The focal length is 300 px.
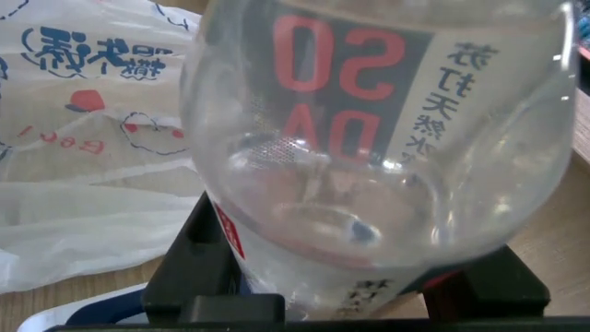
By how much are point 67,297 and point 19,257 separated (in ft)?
0.145

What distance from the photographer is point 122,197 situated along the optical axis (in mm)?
238

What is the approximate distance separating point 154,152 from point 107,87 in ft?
0.234

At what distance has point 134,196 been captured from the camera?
0.244 metres

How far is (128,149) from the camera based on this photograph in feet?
0.900

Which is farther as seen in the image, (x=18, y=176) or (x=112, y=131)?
(x=112, y=131)

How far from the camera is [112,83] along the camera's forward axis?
0.892ft

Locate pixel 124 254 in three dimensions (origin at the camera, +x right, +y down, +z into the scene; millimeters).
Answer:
(-105, 56, 186)

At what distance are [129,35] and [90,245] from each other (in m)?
0.161

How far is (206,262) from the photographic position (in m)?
0.074

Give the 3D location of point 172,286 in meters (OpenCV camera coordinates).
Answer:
(-0.027, 0.028, 0.068)

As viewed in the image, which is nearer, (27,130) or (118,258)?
(118,258)

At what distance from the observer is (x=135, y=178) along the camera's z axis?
262 mm

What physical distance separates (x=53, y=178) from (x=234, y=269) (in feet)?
0.708

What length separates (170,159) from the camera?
0.300 metres

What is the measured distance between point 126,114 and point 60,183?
0.091m

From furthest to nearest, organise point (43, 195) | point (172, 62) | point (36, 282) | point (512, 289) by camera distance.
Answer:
point (172, 62)
point (43, 195)
point (36, 282)
point (512, 289)

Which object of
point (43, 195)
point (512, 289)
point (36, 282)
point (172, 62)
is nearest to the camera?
point (512, 289)

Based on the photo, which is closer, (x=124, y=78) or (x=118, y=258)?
(x=118, y=258)

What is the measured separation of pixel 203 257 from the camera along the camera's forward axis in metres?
0.075

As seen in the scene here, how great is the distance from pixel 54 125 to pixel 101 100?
0.045 metres

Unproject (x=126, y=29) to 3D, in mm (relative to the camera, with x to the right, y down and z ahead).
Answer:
(-128, -104, 229)

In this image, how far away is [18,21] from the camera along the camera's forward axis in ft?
0.625
